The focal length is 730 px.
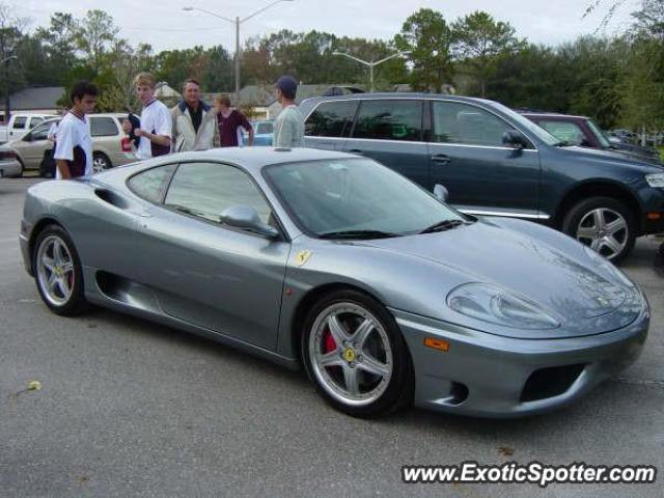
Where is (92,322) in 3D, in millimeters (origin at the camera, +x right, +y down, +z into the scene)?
(-1708, 522, 5238)

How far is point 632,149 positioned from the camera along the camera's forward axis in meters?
18.0

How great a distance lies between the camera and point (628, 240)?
7059 millimetres

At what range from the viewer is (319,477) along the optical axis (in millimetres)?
3004

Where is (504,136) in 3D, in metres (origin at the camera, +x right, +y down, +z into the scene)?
(1.72, -1.12, 7.31)

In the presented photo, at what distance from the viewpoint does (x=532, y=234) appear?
4566mm

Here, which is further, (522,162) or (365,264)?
(522,162)

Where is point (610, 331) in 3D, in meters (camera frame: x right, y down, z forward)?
(1.29, 0.38, 3.39)

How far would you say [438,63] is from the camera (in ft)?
258

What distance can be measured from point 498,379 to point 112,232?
2.80m

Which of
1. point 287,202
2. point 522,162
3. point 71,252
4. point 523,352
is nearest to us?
point 523,352

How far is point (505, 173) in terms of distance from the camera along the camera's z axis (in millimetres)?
7355

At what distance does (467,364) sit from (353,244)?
0.93 m

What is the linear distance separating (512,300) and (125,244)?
255 centimetres

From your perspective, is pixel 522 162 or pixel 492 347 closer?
pixel 492 347

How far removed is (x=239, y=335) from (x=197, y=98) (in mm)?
4528

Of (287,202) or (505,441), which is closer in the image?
(505,441)

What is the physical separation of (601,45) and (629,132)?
34650 mm

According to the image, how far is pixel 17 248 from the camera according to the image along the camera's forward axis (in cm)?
809

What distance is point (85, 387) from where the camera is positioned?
4.02 meters

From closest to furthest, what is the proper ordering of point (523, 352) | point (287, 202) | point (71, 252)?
point (523, 352) < point (287, 202) < point (71, 252)

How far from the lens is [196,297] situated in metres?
4.24

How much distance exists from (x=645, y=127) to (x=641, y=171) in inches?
971
